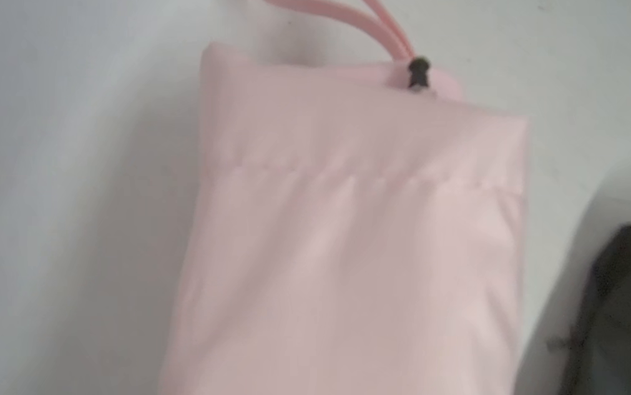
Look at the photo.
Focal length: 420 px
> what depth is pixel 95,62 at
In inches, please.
4.9 inches.
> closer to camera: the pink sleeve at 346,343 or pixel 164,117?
The pink sleeve at 346,343.
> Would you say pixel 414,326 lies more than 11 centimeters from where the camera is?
No.
